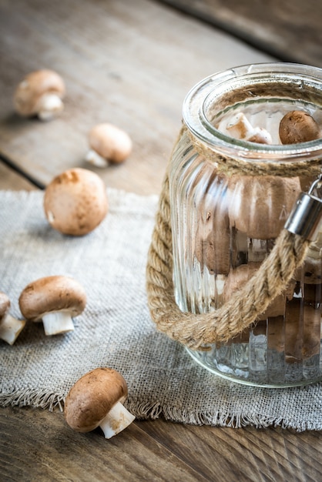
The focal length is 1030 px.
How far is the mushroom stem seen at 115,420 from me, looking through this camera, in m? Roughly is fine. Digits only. 0.58
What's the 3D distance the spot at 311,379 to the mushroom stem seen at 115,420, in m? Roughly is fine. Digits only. 0.12
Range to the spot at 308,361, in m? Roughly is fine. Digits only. 0.59
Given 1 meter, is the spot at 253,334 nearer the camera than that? Yes.
